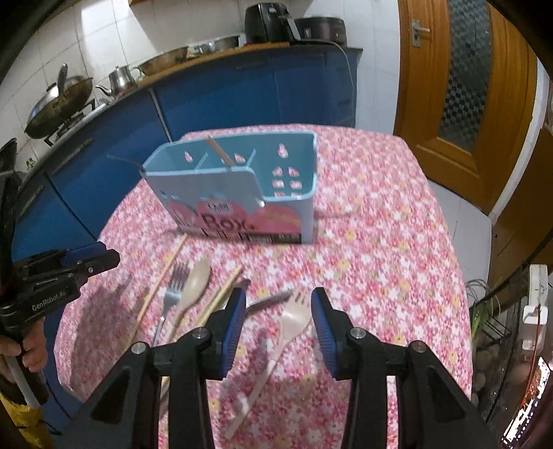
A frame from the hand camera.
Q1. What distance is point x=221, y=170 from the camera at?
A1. 0.167 m.

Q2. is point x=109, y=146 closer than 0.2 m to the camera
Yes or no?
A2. No.

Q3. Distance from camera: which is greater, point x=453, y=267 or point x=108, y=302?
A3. Point x=108, y=302.

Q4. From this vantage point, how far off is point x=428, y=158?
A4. 1.029 m.

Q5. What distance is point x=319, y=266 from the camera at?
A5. 0.217 m.

